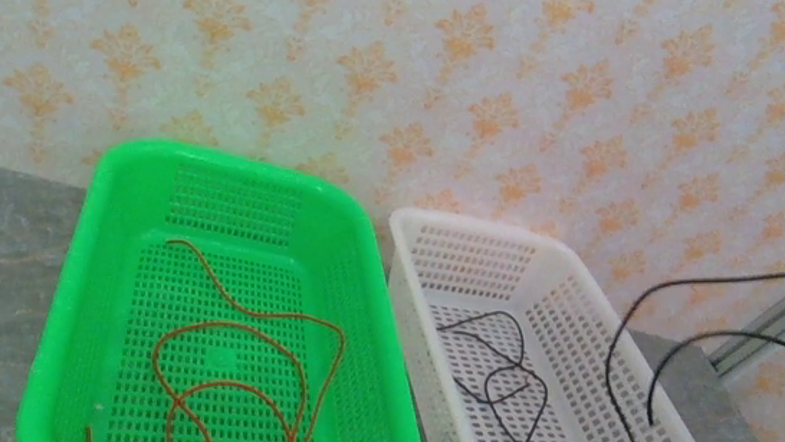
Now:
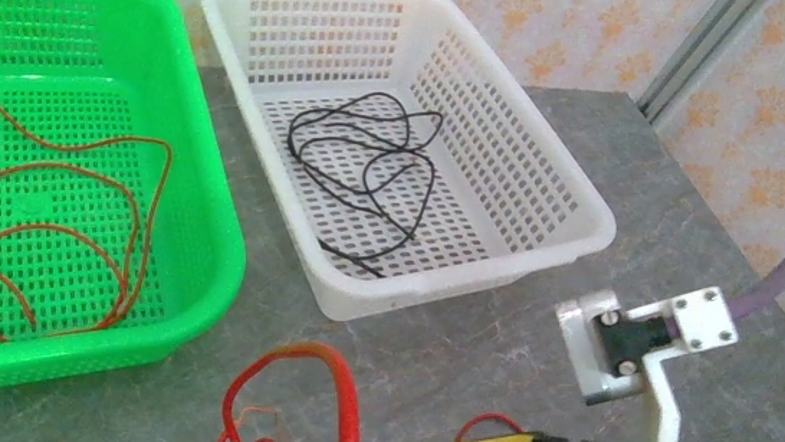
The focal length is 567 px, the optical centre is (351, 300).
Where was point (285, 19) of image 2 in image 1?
[443, 242]
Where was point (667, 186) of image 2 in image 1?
out of view
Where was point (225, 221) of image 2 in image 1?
[407, 423]
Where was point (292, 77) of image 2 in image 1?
[433, 285]
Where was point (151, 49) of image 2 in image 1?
[338, 248]
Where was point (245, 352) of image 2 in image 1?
out of view
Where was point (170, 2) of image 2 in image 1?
[365, 218]
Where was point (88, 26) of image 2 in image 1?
[289, 218]
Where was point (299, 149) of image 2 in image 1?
hidden
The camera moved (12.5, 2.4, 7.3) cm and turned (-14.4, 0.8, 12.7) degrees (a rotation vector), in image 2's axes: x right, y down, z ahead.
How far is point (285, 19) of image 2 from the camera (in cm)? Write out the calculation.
Same point in image 1: (443, 242)
Lens distortion: small
With the camera's turn undone = (443, 242) rotated by (14.4, -0.8, -12.7) degrees = (408, 73)
Parallax in x = 408 - 285 = 123 px
Pixels from centre = 408 - 351 = 57 px
Depth = (focal length * move right - pixels from centre * move ahead) / parallax = (567 * 12.5 - 57 * 7.3) / 123 = (7087.5 - 416.1) / 123 = 6671.4 / 123 = 54.2 cm
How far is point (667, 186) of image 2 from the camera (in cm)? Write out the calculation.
Same point in image 1: out of view, so can't triangulate
Depth by eye: about 68.6 cm
